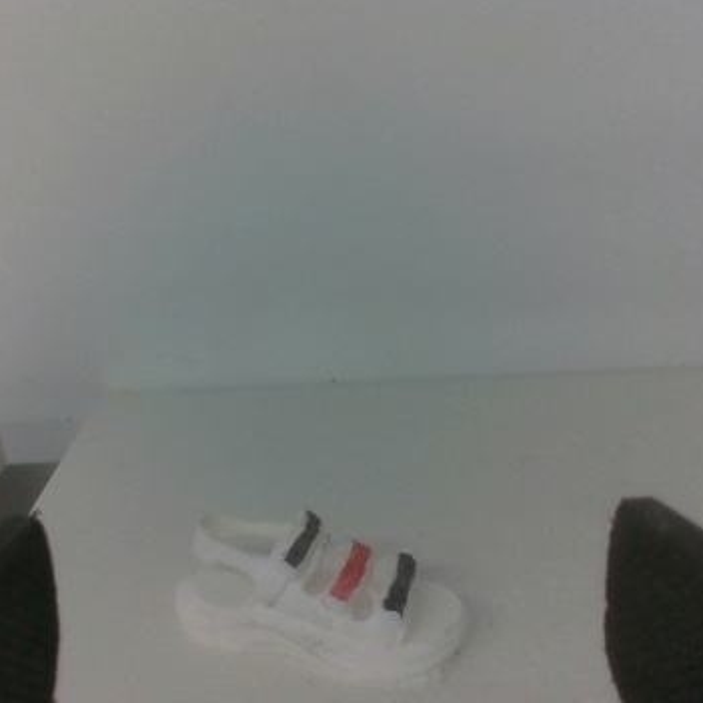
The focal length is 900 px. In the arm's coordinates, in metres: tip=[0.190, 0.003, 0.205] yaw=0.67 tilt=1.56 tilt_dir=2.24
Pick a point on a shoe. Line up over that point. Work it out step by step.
Shoe: pixel (325, 597)
Spot straight below the gripper: below the picture
Gap right in the picture ≈ -0.003 m
Gap up in the picture ≈ 0.213 m
Picture right, in the arm's axes = (cos(yaw), sin(yaw)) = (cos(0.67), sin(0.67)) = (0.784, 0.621)
Picture up, in the arm's axes = (-sin(yaw), cos(yaw)) = (-0.621, 0.784)
Move = gap right · picture right + gap up · picture up = -0.003 · (0.784, 0.621) + 0.213 · (-0.621, 0.784) = (-0.135, 0.165) m
Goal = tip + move = (0.190, 0.003) + (-0.135, 0.165) = (0.055, 0.168) m
Length of the move = √((-0.135)² + 0.165²) = 0.213 m
Lined up already (within 0.02 m)? 0.213 ≥ 0.02, so no
